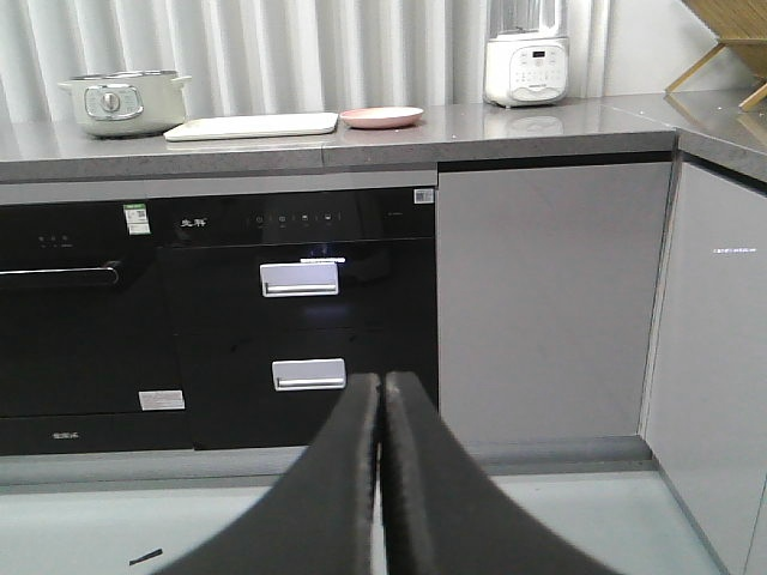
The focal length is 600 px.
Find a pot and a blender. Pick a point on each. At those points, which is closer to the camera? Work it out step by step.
Pot: pixel (124, 103), depth ≈ 130.8 cm
Blender: pixel (524, 54), depth ≈ 148.1 cm
Compare the depths: 130.8 < 148.1
Answer: pot
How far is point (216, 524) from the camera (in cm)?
136.1
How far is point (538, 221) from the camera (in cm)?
119.8
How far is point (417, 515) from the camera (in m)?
0.071
